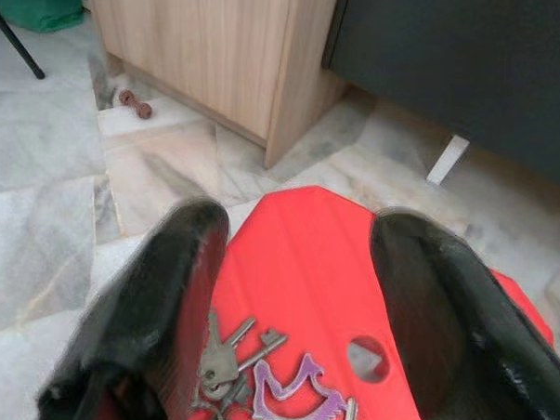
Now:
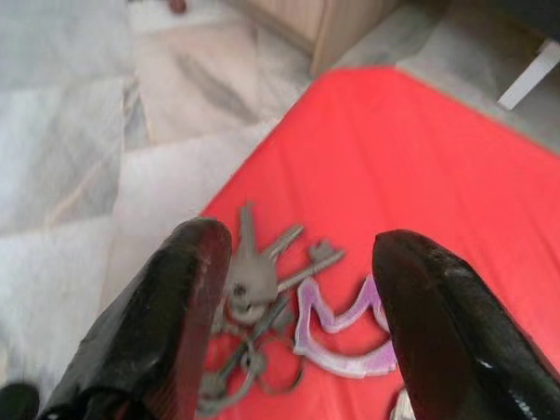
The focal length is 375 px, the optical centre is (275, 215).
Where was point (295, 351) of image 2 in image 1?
[254, 418]
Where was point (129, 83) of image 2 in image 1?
[100, 181]
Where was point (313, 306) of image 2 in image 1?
[266, 380]
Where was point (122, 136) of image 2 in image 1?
[93, 230]
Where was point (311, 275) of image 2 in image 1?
[263, 357]
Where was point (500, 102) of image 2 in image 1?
[428, 179]
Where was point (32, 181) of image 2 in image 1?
[5, 279]
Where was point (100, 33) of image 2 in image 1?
[73, 138]
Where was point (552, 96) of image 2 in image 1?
[469, 172]
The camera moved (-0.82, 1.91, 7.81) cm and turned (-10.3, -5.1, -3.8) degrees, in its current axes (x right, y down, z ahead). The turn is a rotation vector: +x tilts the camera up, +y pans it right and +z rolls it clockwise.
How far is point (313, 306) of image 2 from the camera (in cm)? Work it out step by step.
Match in image 1: (266, 380)
Lens distortion: small
Corrected for the turn = (266, 380) rotated by (10.3, 5.1, 3.8) degrees = (291, 305)
Parallax in x = 291 - 313 = -22 px
Pixels from centre = 291 - 275 = 16 px
Depth = (focal length * move right - pixels from centre * move ahead) / parallax = (375 * (-0.82) - 16 * 7.81) / (-22) = (-307.5 - 124.96) / (-22) = -432.46 / (-22) = 19.7 cm
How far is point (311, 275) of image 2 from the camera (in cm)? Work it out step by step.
Match in image 1: (263, 357)
Lens distortion: small
Corrected for the turn = (263, 357) rotated by (10.3, 5.1, 3.8) degrees = (289, 284)
Parallax in x = 289 - 311 = -22 px
Pixels from centre = 289 - 275 = 14 px
Depth = (focal length * move right - pixels from centre * move ahead) / parallax = (375 * (-0.82) - 14 * 7.81) / (-22) = (-307.5 - 109.34) / (-22) = -416.84 / (-22) = 18.9 cm
